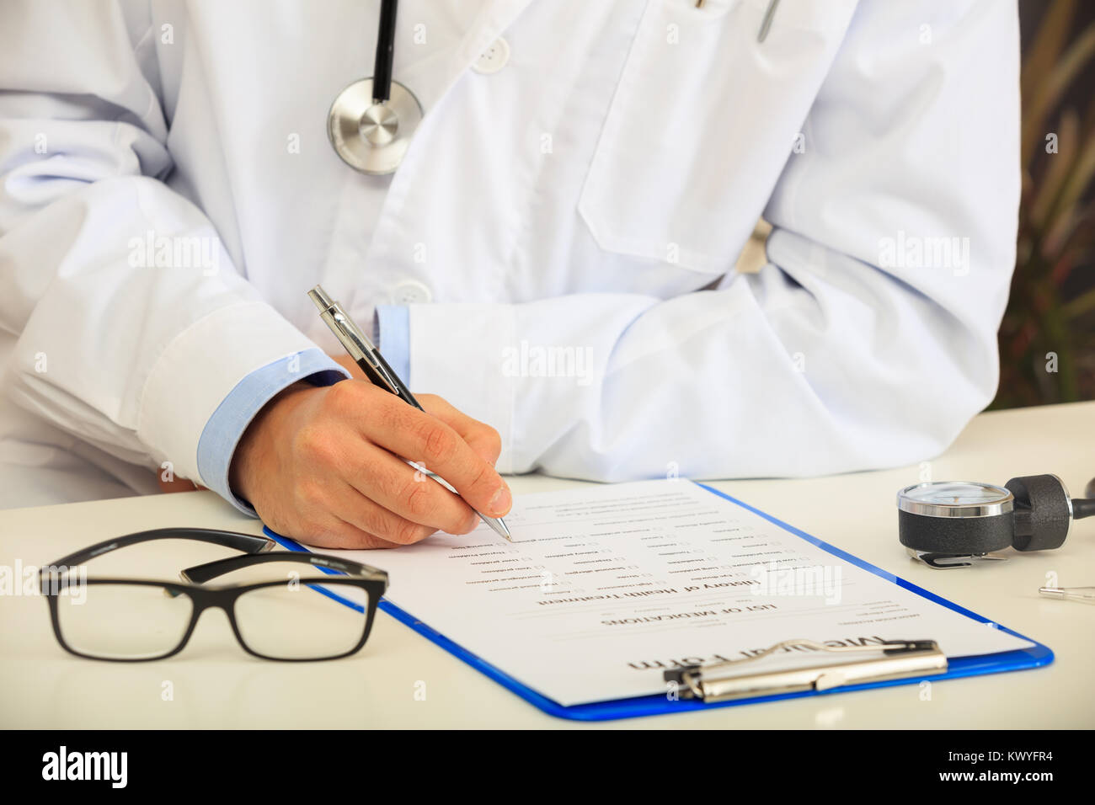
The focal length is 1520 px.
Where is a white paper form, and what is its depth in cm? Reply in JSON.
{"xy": [647, 589], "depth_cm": 68.5}
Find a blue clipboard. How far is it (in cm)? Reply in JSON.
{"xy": [685, 703], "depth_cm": 57.7}
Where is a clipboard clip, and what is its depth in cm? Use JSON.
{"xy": [807, 677], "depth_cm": 58.3}
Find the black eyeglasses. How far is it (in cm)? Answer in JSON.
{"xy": [245, 607], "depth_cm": 65.5}
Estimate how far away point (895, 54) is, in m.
0.96
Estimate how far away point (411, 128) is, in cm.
96.2
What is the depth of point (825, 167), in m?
1.00
